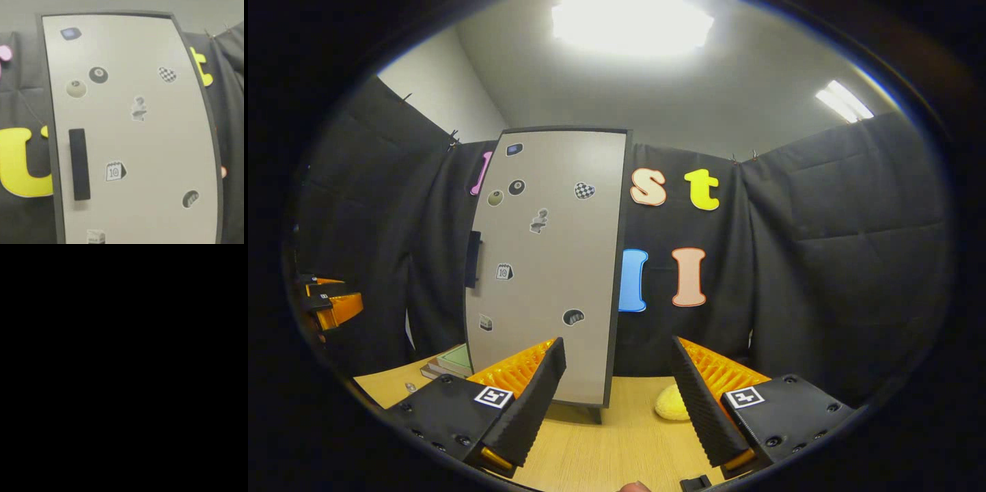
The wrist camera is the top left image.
* **viewer distance to the spot at pixel (x=214, y=109) (meters):** 1.295
* **estimated depth of the tall grey cabinet near (x=133, y=168) (meters):** 0.515
* **extra depth of the spot at pixel (x=37, y=170) over the spot at pixel (x=118, y=124) (meters):** 0.369
* **Euclidean distance the spot at pixel (x=67, y=225) to the tall grey cabinet near (x=133, y=168) (meters):** 0.198
* **camera depth of the spot at pixel (x=226, y=71) (meters):** 1.400
* **nearer item, the spot at pixel (x=150, y=193) vs the spot at pixel (x=178, y=53):** spot at pixel (x=150, y=193)
* **direct distance the spot at pixel (x=118, y=124)–the spot at pixel (x=214, y=109) (meters):** 0.937
